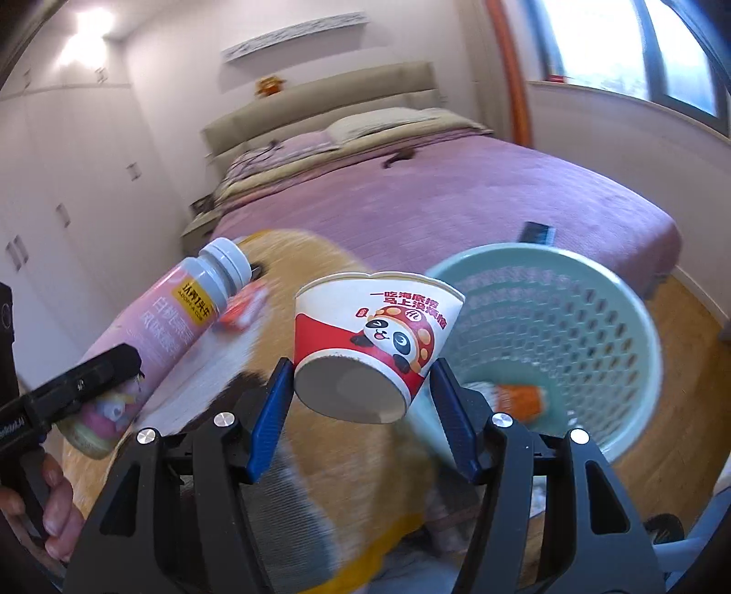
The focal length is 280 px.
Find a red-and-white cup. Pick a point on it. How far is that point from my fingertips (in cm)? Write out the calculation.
Where the fingertips would meet: pixel (367, 374), depth ~ 12.9 cm
Red-and-white cup: pixel (369, 335), depth ~ 10.6 cm
Ahead = object depth - fingertip depth = 10.6 - 12.9 = -2.3 cm
Right of the fingertips ~ 0.1 cm
Down from the fingertips ~ -2.2 cm
Distance = sqrt(ahead**2 + right**2 + down**2) = sqrt((-2.3)**2 + 0.1**2 + (-2.2)**2) = 3.2 cm
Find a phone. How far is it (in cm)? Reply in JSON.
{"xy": [534, 231], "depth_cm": 59.3}
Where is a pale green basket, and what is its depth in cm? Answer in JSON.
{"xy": [547, 316], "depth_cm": 31.7}
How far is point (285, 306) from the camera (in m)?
0.291
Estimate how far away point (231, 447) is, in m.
0.067
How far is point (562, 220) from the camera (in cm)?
60.9
